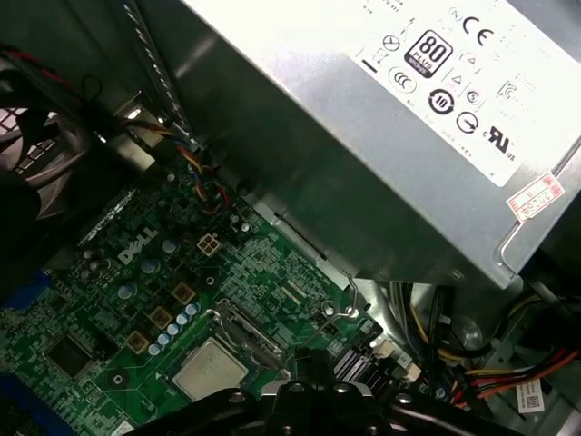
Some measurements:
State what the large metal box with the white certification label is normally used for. Supplying power to the computer
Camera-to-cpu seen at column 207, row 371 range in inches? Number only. 8.0
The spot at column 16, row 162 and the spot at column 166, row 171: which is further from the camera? spot at column 166, row 171
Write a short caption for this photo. A gripper reaches into an open desktop computer.
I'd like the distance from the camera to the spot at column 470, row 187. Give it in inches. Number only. 3.4
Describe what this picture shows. The inside of a computer case is shown, with a green circuit board, an exposed processor, a metal power supply, bundles of coloured wires and a dark gripper at the bottom edge.
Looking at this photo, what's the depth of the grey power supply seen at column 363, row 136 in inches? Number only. 3.4
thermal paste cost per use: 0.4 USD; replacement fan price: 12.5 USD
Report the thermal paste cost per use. The thermal paste costs 0.4 USD per use.
